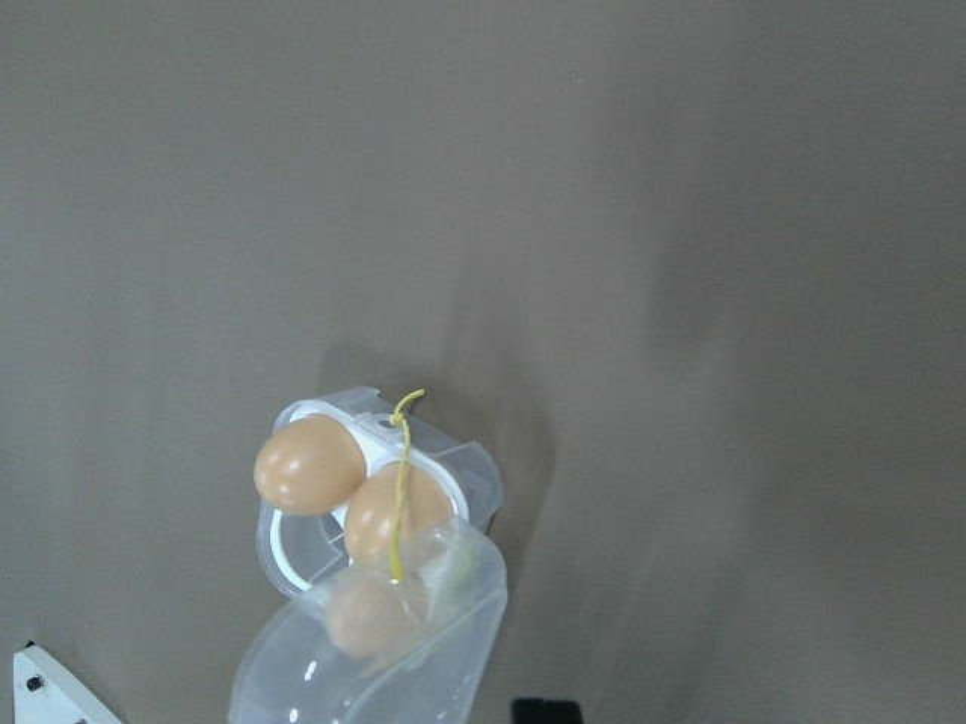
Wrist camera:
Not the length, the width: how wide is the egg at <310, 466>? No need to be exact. 4 centimeters
